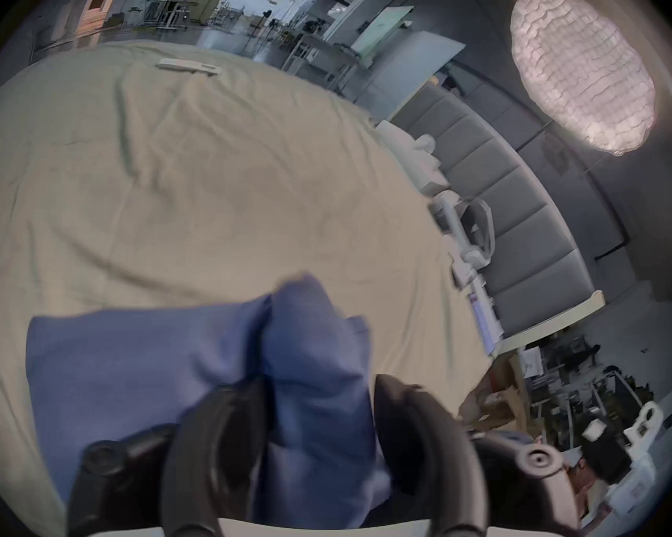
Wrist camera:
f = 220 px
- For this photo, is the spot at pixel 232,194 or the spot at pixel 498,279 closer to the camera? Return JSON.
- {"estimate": "spot at pixel 232,194"}
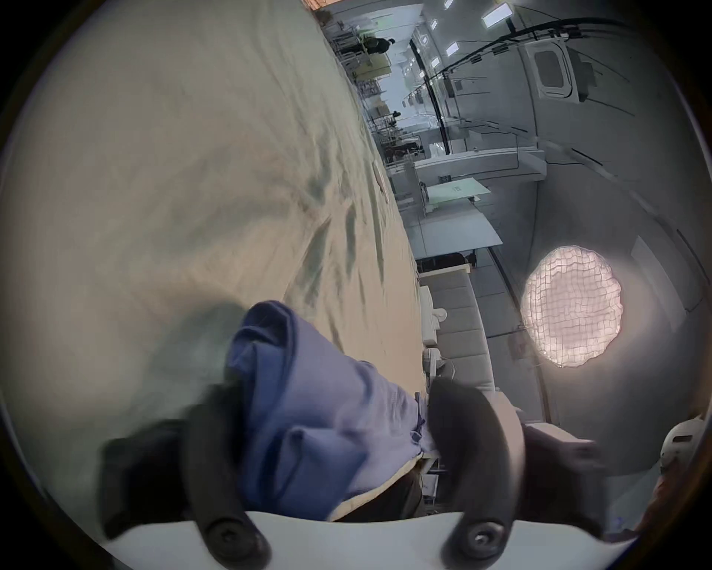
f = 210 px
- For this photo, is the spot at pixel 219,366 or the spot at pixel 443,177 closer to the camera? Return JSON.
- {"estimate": "spot at pixel 219,366"}
